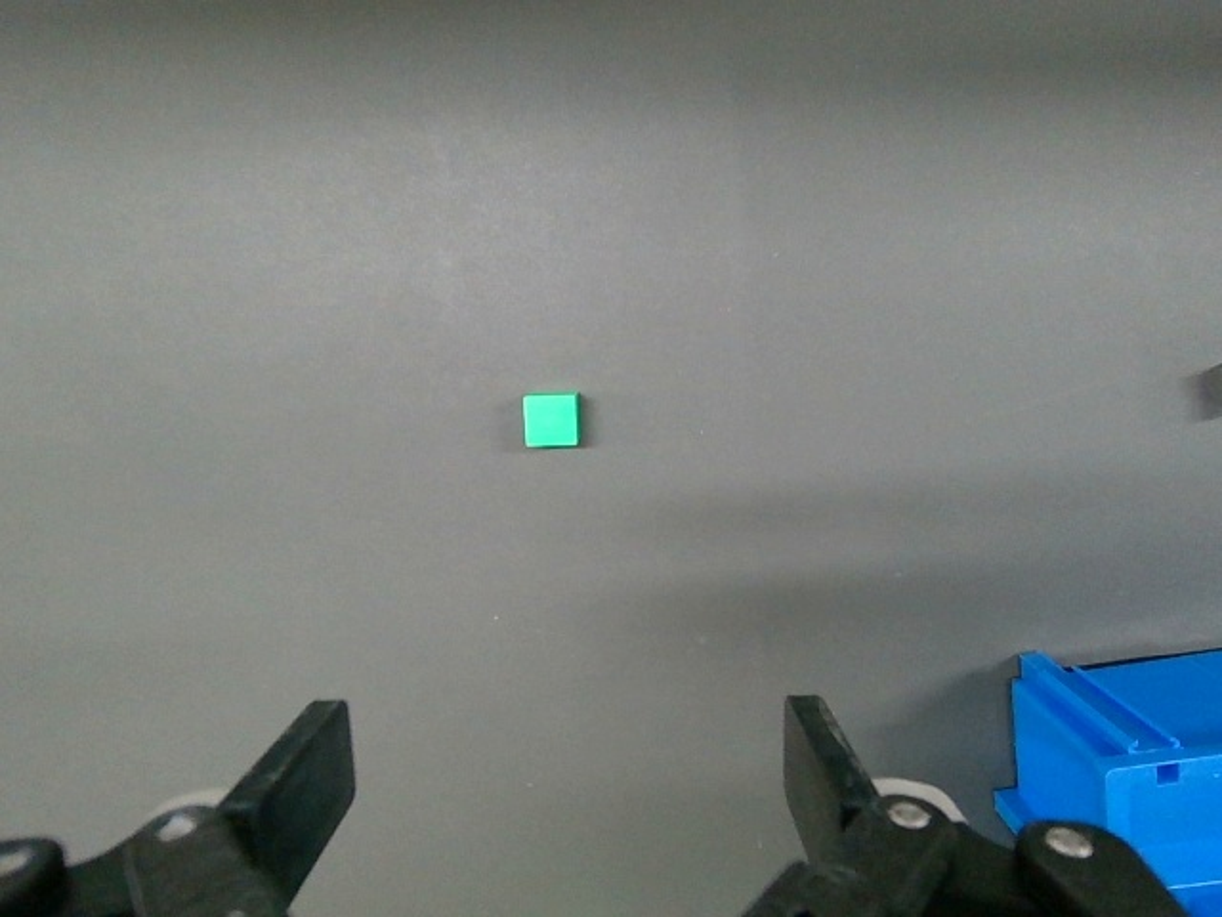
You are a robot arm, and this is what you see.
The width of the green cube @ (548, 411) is 0.038 m.
